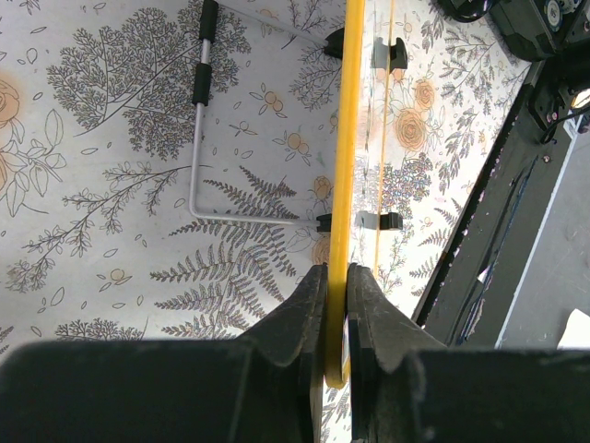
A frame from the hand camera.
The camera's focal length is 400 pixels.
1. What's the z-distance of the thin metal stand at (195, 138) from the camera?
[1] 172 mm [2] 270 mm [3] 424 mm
2
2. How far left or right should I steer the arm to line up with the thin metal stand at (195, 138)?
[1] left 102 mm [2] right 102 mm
1
